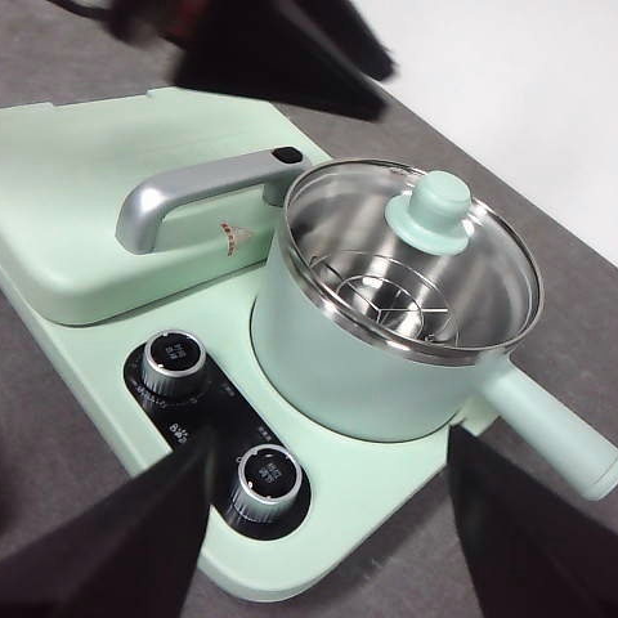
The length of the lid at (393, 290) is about 15.3cm.
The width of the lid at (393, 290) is 9.6cm.
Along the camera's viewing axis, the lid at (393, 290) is 38.6cm out.
